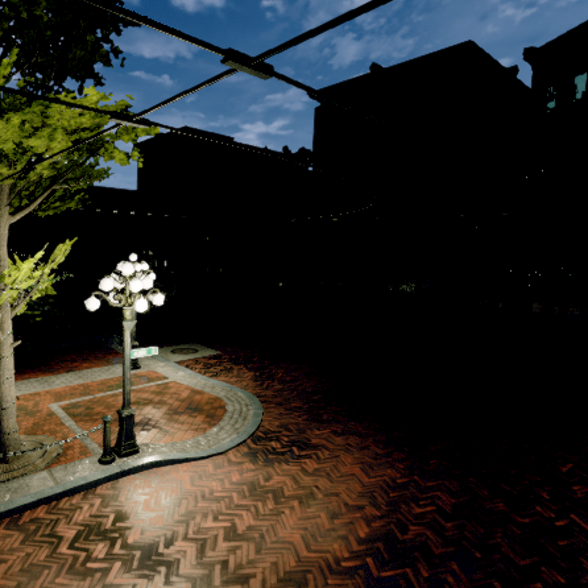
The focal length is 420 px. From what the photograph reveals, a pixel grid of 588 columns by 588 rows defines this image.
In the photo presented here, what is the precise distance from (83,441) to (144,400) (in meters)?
2.39

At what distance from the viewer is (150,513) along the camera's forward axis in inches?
269

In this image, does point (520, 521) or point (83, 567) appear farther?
point (520, 521)

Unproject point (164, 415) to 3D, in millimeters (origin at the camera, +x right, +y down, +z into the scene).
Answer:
(-3106, 2888, 10289)

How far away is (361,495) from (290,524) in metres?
1.49

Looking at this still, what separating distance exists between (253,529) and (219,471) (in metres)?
1.79

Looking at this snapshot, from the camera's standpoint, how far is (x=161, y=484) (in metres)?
7.62

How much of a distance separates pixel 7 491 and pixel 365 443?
669cm

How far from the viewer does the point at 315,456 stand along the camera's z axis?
8.80m

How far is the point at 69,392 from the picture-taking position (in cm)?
1159

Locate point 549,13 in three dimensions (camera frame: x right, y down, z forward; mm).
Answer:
(46753, -51447, 74460)

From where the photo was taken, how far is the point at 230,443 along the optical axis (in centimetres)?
910

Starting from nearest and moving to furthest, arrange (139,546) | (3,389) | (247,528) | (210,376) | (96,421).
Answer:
(139,546), (247,528), (3,389), (96,421), (210,376)

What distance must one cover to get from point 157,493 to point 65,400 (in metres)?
5.18

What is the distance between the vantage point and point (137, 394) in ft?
37.8

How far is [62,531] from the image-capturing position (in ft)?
20.8

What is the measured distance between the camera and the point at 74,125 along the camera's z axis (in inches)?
269

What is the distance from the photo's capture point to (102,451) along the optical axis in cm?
842

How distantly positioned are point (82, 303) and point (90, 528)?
24319mm

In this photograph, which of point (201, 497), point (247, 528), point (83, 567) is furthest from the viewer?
point (201, 497)

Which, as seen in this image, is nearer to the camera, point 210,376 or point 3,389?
point 3,389

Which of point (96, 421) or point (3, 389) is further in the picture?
point (96, 421)

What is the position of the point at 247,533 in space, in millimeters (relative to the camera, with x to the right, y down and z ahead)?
(-688, 3512, 6442)
